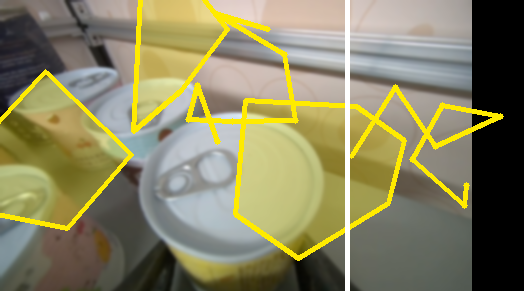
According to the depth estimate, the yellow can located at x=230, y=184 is 0.07 meters from the camera.
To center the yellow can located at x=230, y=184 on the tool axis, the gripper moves 0.00 meters to the left and 0.04 meters up.
